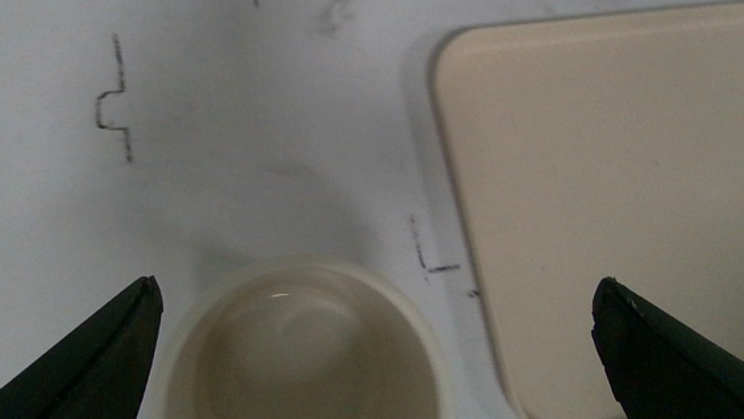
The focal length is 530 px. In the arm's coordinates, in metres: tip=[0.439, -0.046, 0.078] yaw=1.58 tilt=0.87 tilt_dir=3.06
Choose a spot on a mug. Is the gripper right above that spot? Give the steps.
Mug: at (307, 377)
Going straight down, the gripper lands at: (295, 326)
Offset right in the picture: about 0.006 m
Offset up in the picture: about -0.023 m
Picture right, in the arm's axes = (cos(yaw), sin(yaw)) = (cos(1.58), sin(1.58)) = (-0.009, 1.000)
Picture up, in the arm's axes = (-sin(yaw), cos(yaw)) = (-1.000, -0.009)
Move = offset right * picture right + offset up * picture up = 0.006 * (-0.009, 1.000) + (-0.023) * (-1.000, -0.009) = (0.023, 0.006) m
New position = tip + move = (0.439, -0.046) + (0.023, 0.006) = (0.462, -0.040) m
Length of the move = sqrt(0.023^2 + 0.006^2) = 0.024 m
Lined up (within 0.02 m)? 0.024 >= 0.02, so no
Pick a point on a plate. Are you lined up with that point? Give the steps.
Plate: at (611, 217)
Going straight down, the gripper lands at: (295, 326)
Offset right in the picture: about 0.166 m
Offset up in the picture: about 0.057 m
Picture right, in the arm's axes = (cos(yaw), sin(yaw)) = (cos(1.58), sin(1.58)) = (-0.009, 1.000)
Picture up, in the arm's axes = (-sin(yaw), cos(yaw)) = (-1.000, -0.009)
Move = offset right * picture right + offset up * picture up = 0.166 * (-0.009, 1.000) + 0.057 * (-1.000, -0.009) = (-0.058, 0.165) m
New position = tip + move = (0.439, -0.046) + (-0.058, 0.165) = (0.381, 0.119) m
Length of the move = sqrt((-0.058)^2 + 0.165^2) = 0.175 m
Lined up (within 0.02 m)? 0.175 >= 0.02, so no
